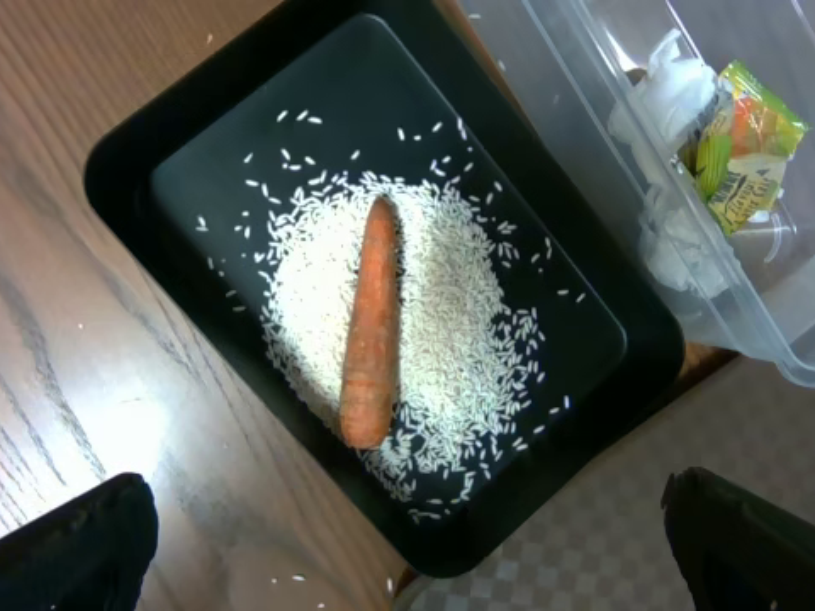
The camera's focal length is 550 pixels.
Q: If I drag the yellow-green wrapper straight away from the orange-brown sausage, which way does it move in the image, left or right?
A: Right
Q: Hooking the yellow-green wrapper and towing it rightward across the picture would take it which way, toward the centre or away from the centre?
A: Away from the centre
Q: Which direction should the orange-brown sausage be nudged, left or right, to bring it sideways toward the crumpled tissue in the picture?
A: Right
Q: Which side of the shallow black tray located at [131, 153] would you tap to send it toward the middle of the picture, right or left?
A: Left
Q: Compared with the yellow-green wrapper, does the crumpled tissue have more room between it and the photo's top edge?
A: Yes
